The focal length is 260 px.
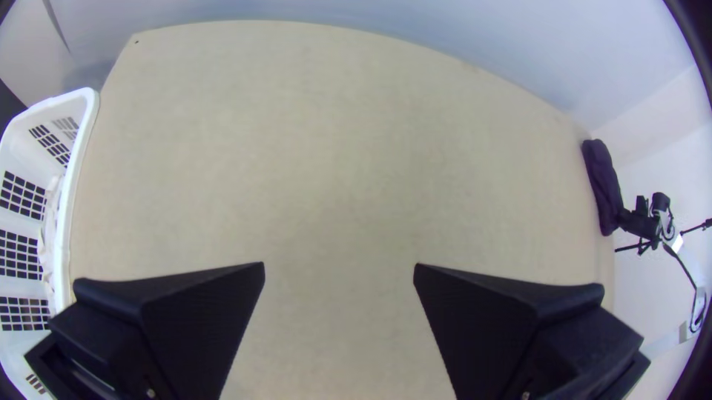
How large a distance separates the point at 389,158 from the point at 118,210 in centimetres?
31.1

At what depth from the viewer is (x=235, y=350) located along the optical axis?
0.08 meters

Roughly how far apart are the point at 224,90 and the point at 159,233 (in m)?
0.18

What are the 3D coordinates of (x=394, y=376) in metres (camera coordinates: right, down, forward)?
(0.061, 0.183, 0.224)

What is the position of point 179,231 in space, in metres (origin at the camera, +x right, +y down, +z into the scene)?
(-0.153, 0.026, 0.214)

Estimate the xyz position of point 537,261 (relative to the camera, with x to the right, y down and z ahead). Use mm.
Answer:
(313, 90, 305)

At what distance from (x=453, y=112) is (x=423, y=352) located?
32.0cm

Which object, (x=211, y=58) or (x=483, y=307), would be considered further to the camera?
(x=211, y=58)

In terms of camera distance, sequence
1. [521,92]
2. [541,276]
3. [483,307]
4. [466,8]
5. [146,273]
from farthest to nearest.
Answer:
[521,92], [466,8], [541,276], [146,273], [483,307]

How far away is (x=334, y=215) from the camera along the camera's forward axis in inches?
9.93

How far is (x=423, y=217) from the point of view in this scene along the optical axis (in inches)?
10.79

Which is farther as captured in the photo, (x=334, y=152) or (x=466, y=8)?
(x=466, y=8)

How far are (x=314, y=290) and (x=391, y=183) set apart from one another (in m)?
0.14

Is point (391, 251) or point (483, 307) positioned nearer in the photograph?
point (483, 307)

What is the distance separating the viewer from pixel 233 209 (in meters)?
0.23

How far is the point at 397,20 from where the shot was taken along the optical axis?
0.41 m

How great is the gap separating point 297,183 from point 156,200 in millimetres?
150

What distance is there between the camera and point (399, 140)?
0.29 m

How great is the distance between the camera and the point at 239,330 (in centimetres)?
8.2

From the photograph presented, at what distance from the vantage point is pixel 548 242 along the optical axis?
1.055ft

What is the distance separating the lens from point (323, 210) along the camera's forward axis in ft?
0.82

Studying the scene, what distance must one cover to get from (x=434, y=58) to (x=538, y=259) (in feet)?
1.21

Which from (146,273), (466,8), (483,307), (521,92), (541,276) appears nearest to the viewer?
(483,307)
